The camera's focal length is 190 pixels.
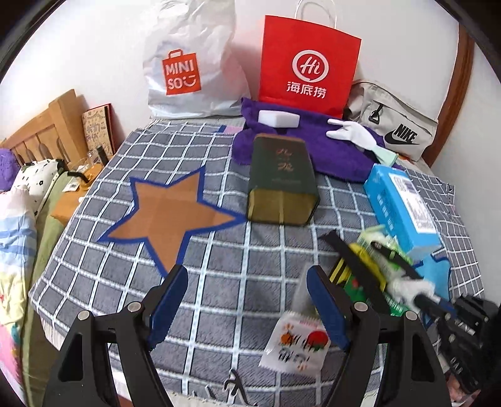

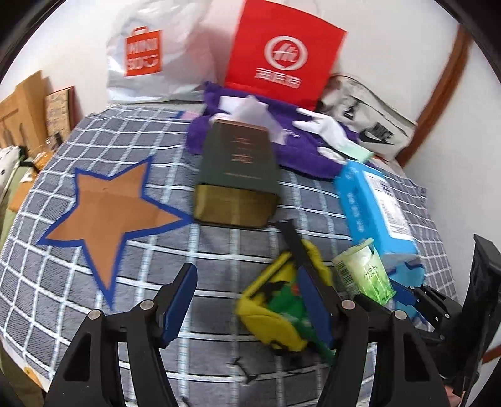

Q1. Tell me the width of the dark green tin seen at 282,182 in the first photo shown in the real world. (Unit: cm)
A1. 7.7 cm

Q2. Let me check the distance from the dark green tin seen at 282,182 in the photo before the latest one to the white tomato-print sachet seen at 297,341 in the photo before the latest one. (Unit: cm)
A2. 16.6 cm

